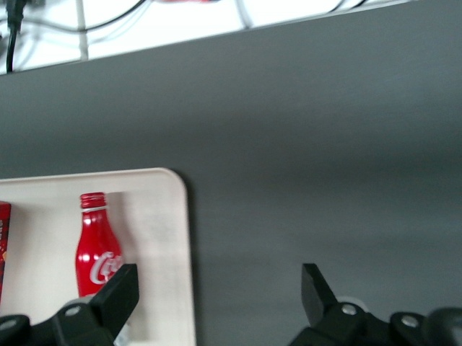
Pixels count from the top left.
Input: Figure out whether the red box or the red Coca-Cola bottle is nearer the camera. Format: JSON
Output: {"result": "red Coca-Cola bottle"}
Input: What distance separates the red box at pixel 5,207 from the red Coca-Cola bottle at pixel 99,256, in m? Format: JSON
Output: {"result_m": 0.172}
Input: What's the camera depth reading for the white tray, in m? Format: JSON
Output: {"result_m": 0.347}
